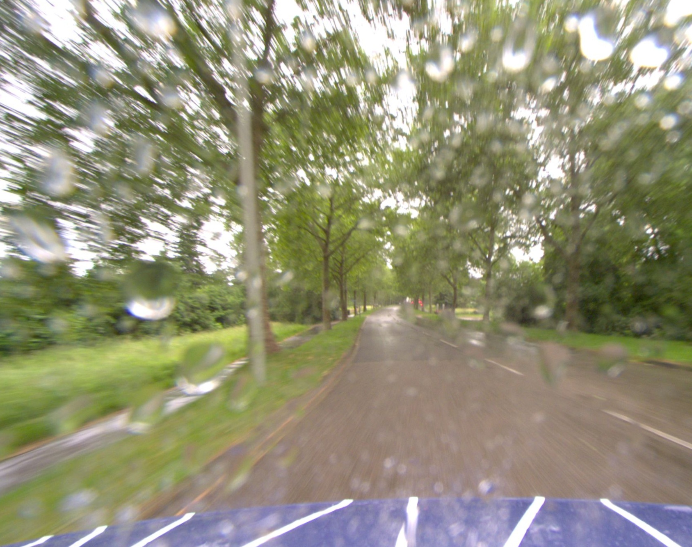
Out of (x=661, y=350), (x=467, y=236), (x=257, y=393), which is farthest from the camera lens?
(x=467, y=236)

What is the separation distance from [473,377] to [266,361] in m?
5.78

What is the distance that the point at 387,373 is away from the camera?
9222mm

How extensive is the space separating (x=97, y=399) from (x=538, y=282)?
32.1 meters

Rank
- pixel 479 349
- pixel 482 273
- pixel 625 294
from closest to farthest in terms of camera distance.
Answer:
1. pixel 479 349
2. pixel 625 294
3. pixel 482 273

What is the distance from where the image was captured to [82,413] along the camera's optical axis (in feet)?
40.4

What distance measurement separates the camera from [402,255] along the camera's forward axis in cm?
4985

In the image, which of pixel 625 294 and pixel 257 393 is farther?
pixel 625 294

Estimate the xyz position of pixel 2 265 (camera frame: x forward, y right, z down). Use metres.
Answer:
(10.68, -7.96, -0.09)

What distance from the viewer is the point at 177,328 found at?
39.0m

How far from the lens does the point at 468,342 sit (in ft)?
47.8

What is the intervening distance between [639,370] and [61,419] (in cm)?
1632

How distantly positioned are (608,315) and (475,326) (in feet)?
34.3

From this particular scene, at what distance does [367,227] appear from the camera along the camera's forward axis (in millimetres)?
31188

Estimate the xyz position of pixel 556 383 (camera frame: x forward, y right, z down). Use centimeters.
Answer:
(668, 423, 218)

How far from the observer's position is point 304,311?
227 feet

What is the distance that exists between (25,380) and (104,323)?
1394 cm

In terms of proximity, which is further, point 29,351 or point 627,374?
point 29,351

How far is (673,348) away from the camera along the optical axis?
8754 mm

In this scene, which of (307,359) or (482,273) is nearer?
(307,359)

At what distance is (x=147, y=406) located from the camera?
46.9 ft

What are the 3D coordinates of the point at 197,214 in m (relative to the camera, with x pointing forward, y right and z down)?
(7.20, -2.45, -0.99)

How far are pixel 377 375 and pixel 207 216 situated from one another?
490cm
